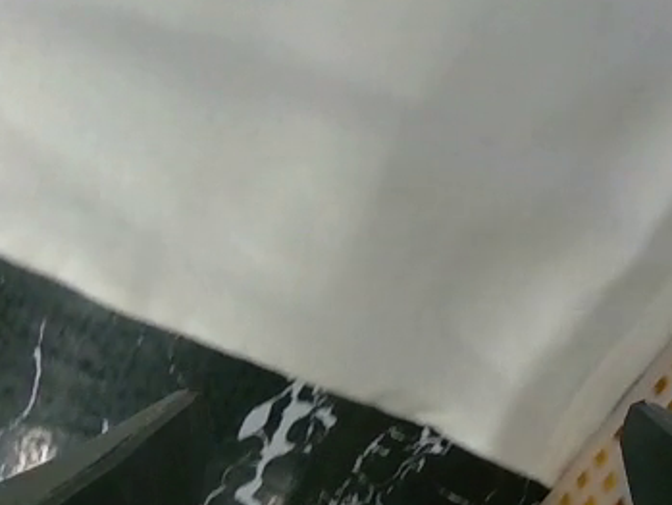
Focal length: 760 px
**Question:** What's the z-distance of pixel <476, 299> from the camera (inches)?
**Answer:** About 9.2 in.

**Question:** What's the z-distance of pixel <468, 197> from the camera (inches)?
**Answer:** About 8.7 in.

**Question:** What's the z-distance of pixel <632, 444> from the camera (inches)?
**Answer:** About 5.3 in.

**Question:** What's the z-distance of pixel <572, 170> from the camera (inches)?
**Answer:** About 8.6 in.

